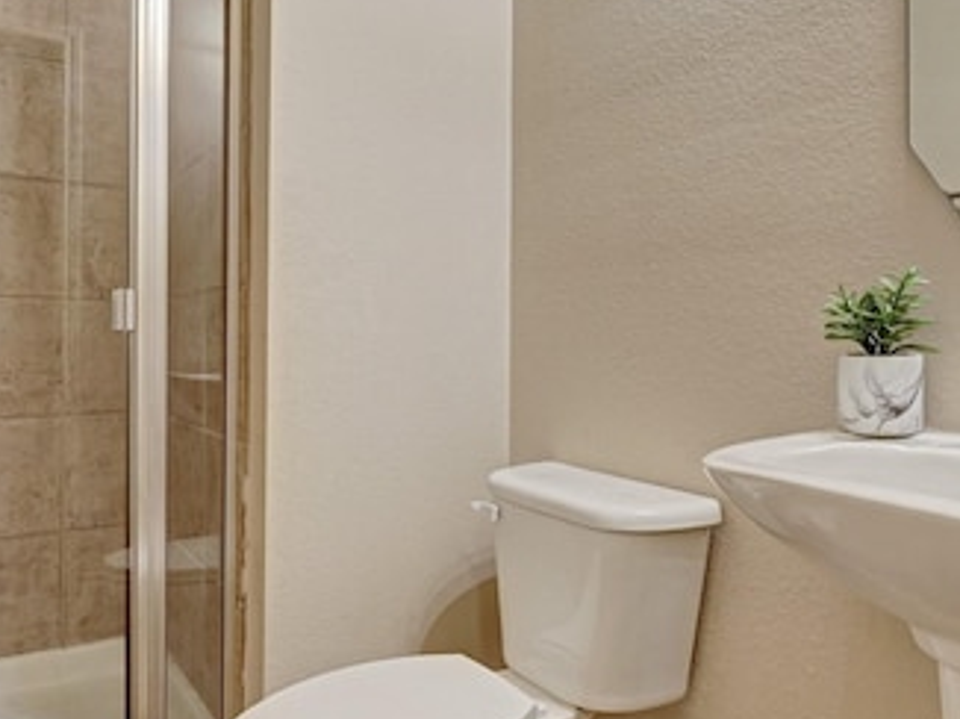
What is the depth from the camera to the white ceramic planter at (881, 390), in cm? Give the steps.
Opposite edges: (836, 396), (925, 396)
True span parallel to the image plane ≈ 11.1 cm
Span in pixels = 925 - 836 = 89 px
Focal length ≈ 820 px
Distance from the camera = focal length · true span / span in pixels = 820 · 11.1 / 89 = 102.3 cm
